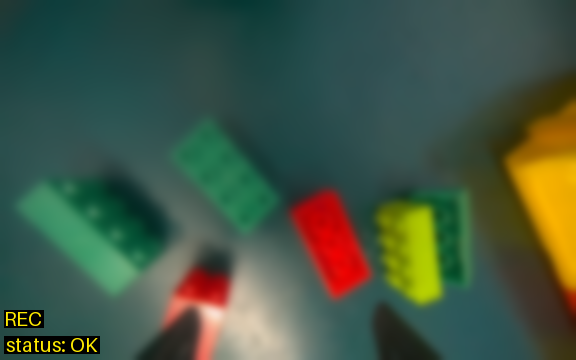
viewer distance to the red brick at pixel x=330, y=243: 5.5 inches
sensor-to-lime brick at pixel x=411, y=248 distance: 5.3 inches
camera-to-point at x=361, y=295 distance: 6.7 inches
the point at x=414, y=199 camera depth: 6.1 inches
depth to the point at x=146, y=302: 5.7 inches
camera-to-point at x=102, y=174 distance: 5.2 inches
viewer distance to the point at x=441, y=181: 6.7 inches
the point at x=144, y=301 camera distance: 5.7 inches
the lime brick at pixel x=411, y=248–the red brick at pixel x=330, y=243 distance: 2.1 inches
